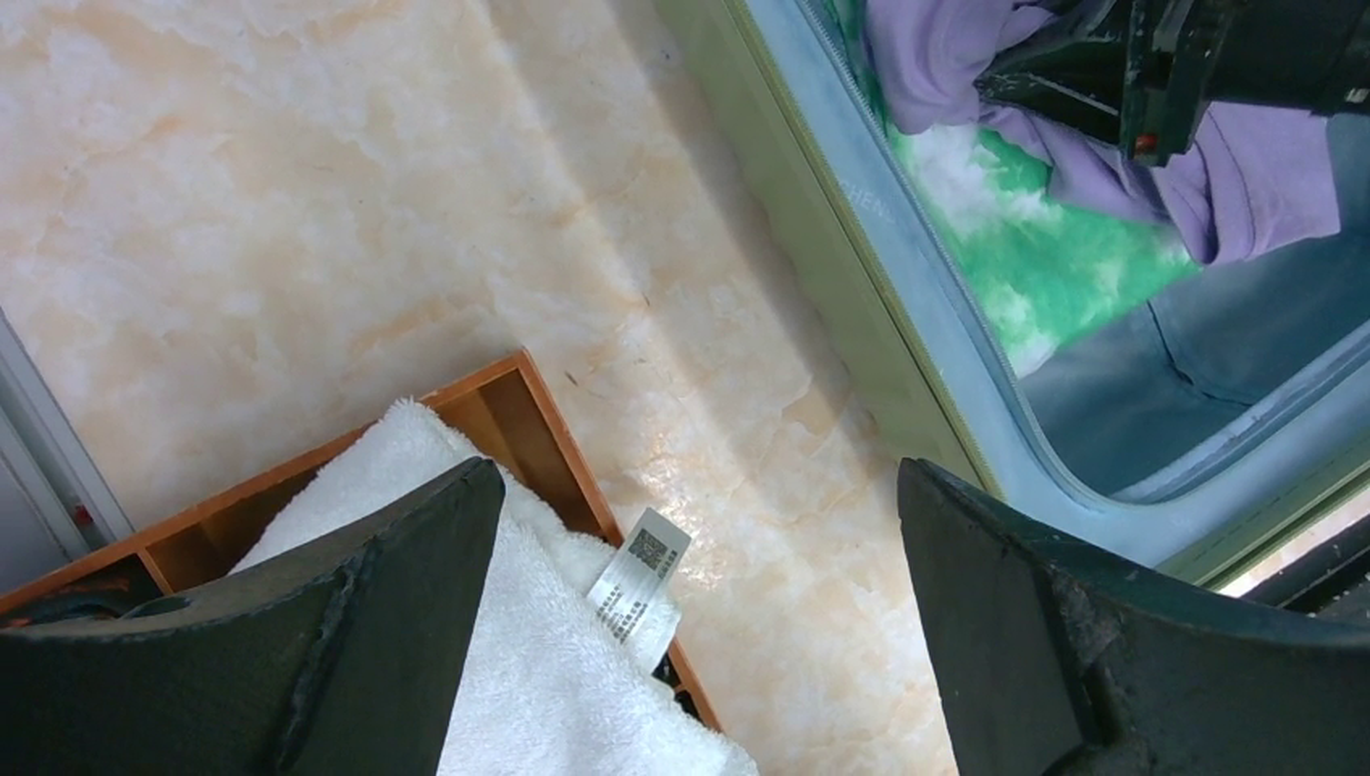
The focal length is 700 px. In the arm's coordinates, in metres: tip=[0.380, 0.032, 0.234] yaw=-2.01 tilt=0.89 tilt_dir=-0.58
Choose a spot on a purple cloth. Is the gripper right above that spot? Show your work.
Purple cloth: pixel (1243, 193)
Spot straight below the gripper: (623, 428)
Offset right in the image ≈ 0.306 m
Offset up in the image ≈ 0.120 m
Image right, in the arm's axes = (cos(yaw), sin(yaw)) = (cos(-2.01), sin(-2.01)) = (-0.425, -0.905)
Image up, in the arm's axes = (-sin(yaw), cos(yaw)) = (0.905, -0.425)
Move = offset right × image right + offset up × image up = 0.306 × (-0.425, -0.905) + 0.120 × (0.905, -0.425) = (-0.021, -0.328) m
Goal = tip + move = (0.380, 0.032) + (-0.021, -0.328) = (0.359, -0.296) m
Distance to move = √((-0.021)² + (-0.328)²) = 0.329 m
Lined up (within 0.02 m)? 0.329 ≥ 0.02, so no
